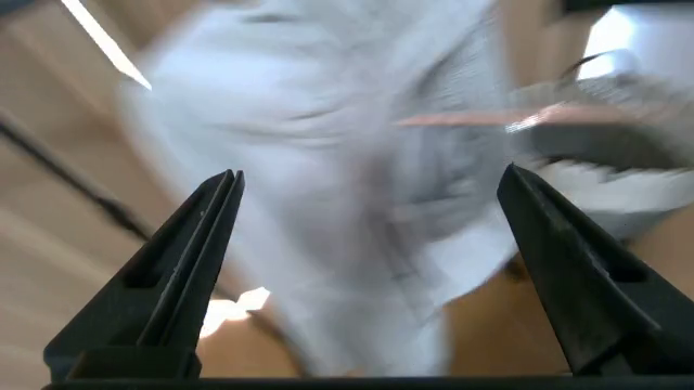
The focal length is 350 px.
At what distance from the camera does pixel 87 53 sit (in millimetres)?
661

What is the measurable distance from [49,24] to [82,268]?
0.662 meters

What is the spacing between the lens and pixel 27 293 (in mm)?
955

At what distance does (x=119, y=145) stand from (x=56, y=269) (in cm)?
43.0

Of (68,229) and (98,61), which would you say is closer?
(98,61)

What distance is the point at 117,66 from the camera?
0.685 metres

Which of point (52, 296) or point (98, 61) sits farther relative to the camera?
point (52, 296)

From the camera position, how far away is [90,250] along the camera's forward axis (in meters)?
0.949

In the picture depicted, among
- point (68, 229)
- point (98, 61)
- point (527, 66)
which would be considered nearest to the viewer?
point (98, 61)

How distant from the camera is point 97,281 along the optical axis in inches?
40.62

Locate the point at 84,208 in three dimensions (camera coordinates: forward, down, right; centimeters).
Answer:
(86.9, 3.9, -63.1)

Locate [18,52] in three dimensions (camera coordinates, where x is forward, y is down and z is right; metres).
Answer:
(0.642, -0.251, -0.580)

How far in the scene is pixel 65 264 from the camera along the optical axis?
0.960 meters

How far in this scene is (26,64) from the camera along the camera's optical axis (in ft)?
2.153

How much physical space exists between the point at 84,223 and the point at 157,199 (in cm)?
17.8

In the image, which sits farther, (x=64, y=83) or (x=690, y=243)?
(x=690, y=243)

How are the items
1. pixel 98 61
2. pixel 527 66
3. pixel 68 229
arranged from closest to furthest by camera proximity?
pixel 98 61, pixel 68 229, pixel 527 66

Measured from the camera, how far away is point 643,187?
733 mm

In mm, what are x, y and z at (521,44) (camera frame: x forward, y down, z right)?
(1117, -465, 562)

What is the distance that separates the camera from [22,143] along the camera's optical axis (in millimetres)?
447

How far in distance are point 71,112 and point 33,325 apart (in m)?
0.716

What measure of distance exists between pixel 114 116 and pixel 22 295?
0.592 m

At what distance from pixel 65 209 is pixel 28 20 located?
43.2cm
